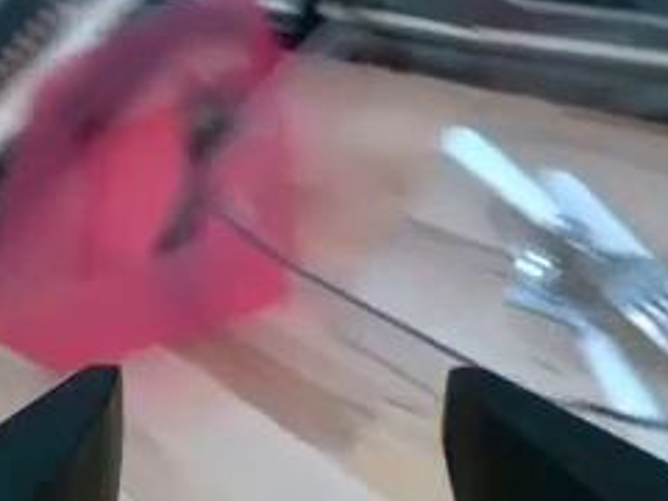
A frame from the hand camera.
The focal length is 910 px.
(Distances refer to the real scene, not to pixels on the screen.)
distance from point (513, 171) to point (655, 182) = 64 millimeters
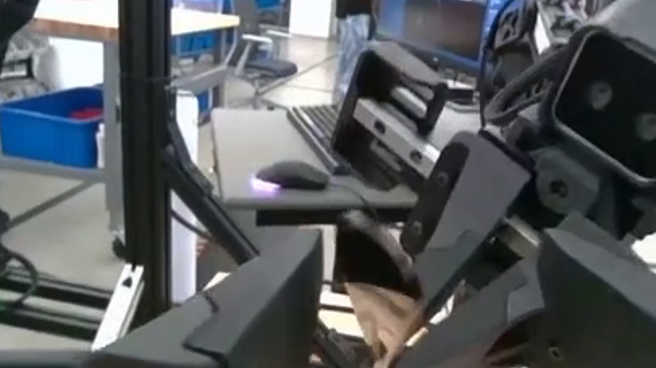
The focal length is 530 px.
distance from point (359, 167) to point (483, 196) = 83 millimeters
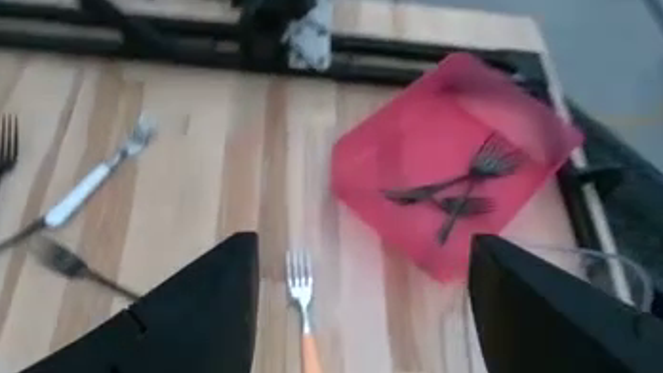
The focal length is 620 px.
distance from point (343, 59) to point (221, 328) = 746 millimeters
